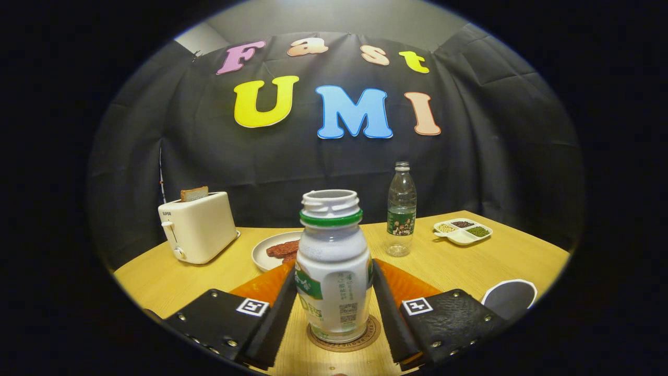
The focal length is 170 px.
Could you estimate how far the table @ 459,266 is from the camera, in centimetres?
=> 24.2
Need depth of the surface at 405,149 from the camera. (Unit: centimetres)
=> 68.4
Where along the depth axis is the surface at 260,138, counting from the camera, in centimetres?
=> 57.5
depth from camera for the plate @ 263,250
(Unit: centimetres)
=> 30.9
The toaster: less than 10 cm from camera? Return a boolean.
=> false
